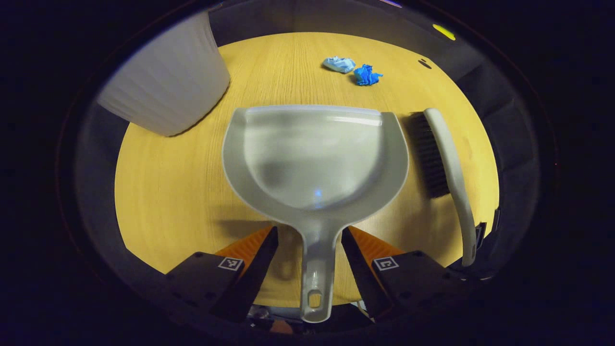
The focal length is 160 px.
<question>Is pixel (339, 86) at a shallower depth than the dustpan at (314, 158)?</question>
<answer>no</answer>
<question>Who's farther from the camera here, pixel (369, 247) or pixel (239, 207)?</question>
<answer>pixel (239, 207)</answer>
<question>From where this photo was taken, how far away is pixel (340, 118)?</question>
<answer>15.5cm</answer>
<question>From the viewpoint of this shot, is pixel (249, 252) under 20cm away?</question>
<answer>yes</answer>
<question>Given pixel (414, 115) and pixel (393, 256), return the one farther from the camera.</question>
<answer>pixel (414, 115)</answer>
